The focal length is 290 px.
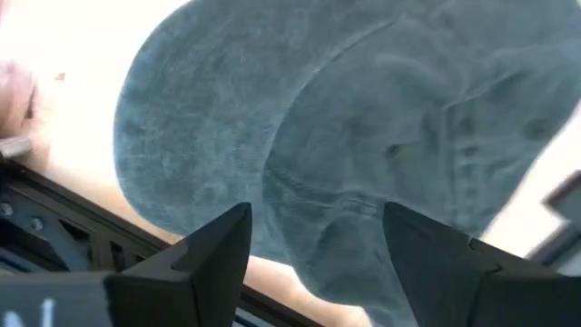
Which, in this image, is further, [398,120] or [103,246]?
[103,246]

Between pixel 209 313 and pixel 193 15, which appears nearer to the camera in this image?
pixel 209 313

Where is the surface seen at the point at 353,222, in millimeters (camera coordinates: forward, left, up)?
(164, -34, -31)

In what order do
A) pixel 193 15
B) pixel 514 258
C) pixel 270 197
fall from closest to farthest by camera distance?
pixel 514 258 → pixel 193 15 → pixel 270 197

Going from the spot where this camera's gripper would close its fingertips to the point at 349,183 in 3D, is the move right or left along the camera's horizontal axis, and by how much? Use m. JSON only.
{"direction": "right", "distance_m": 0.022}

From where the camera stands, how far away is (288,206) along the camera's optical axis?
158 mm

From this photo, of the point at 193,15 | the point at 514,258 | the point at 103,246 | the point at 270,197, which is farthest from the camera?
the point at 103,246

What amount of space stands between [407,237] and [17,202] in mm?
236

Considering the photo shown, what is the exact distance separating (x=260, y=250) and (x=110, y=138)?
118 millimetres

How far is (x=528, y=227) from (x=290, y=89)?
171mm

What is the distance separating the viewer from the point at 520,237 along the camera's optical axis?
18.6 cm

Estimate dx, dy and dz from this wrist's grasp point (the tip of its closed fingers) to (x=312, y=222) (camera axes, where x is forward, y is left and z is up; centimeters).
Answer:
(5.0, -0.1, -1.2)

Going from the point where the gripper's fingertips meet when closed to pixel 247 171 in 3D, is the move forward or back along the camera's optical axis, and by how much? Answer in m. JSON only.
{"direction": "forward", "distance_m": 0.049}

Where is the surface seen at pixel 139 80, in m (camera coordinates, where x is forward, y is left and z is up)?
(0.137, 0.072, 0.040)

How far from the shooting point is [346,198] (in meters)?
0.17

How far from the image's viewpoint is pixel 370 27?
0.469 feet

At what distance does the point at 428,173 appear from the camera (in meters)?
0.17

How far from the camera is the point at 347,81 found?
15.3 cm

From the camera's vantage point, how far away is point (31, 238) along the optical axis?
0.20 meters

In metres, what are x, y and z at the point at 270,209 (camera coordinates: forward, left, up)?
(0.158, 0.012, -0.023)

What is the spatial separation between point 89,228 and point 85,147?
0.178ft

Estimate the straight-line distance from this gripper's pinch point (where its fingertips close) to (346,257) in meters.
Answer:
0.06

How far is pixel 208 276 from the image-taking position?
0.216 feet

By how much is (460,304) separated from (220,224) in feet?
0.21

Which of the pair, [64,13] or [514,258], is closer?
[514,258]

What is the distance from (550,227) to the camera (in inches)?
7.09

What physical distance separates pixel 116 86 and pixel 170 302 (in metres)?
0.16
